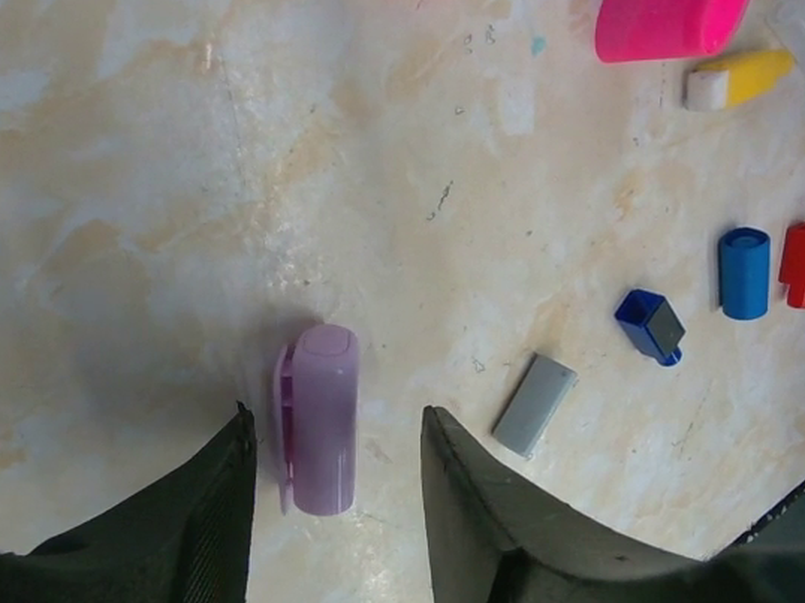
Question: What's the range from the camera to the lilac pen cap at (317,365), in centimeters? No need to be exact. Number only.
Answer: 14

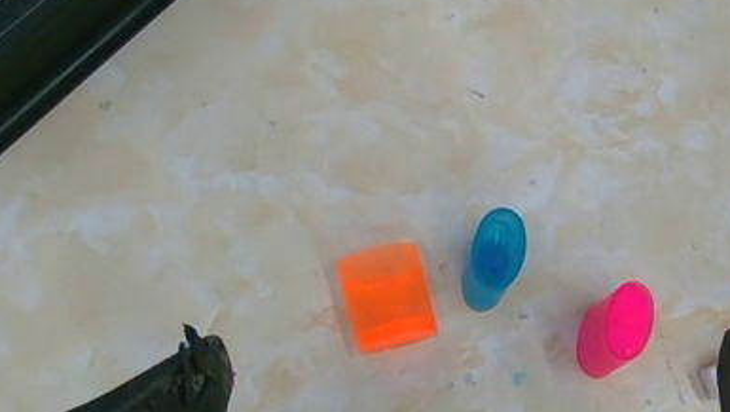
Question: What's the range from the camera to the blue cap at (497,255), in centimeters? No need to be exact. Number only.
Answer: 25

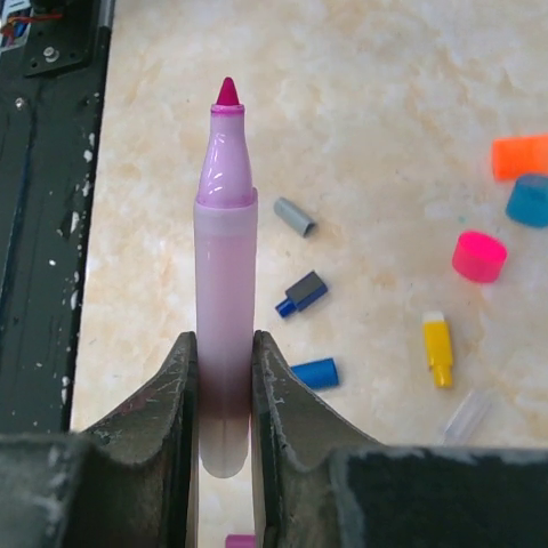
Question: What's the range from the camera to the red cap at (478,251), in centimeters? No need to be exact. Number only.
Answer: 26

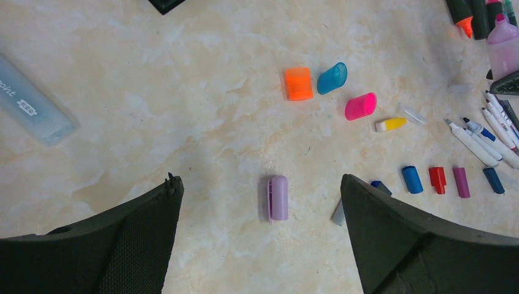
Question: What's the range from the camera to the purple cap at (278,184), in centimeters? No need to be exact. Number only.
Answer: 24

